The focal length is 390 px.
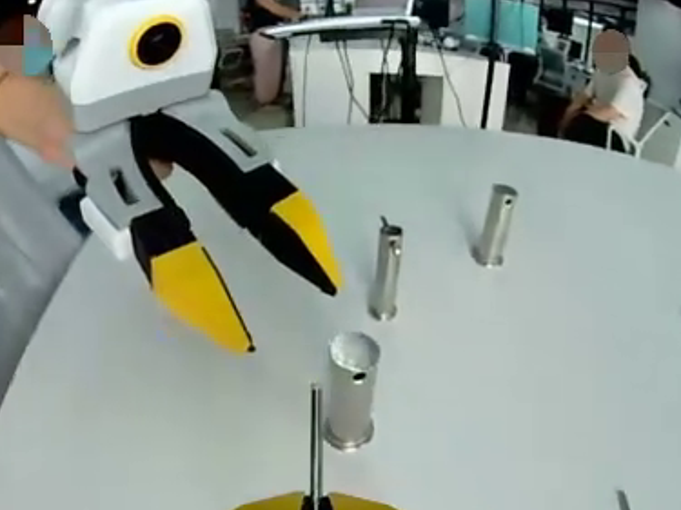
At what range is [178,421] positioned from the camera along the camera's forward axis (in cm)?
17.9

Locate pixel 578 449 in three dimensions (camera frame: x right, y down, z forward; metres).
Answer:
(0.139, 0.100, 0.166)

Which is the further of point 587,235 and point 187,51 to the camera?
point 587,235

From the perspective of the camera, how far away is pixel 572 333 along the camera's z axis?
0.781 feet

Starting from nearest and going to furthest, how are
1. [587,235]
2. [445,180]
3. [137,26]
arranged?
1. [137,26]
2. [587,235]
3. [445,180]

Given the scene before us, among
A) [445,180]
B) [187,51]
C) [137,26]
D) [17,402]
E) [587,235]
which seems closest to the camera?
[137,26]

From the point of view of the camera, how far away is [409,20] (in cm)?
56.6

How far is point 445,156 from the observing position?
1.599ft

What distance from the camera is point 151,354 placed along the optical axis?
216 mm

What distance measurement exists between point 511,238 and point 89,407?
0.359 m

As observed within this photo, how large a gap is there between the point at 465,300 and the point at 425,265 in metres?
0.045

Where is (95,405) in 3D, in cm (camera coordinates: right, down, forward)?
(-14.6, 8.5, 18.2)

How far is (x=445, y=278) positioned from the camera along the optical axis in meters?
0.281

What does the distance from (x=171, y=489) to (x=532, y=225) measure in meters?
0.375

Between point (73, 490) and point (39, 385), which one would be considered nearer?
point (73, 490)

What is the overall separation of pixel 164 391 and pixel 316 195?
0.249m

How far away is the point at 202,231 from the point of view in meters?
0.334

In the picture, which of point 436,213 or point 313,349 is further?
point 436,213

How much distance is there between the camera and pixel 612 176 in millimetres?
518

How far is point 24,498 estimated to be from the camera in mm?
124

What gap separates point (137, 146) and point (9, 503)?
0.211 meters

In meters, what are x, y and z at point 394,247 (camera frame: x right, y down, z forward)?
(0.030, -0.004, 0.212)

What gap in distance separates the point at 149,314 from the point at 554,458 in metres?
0.275
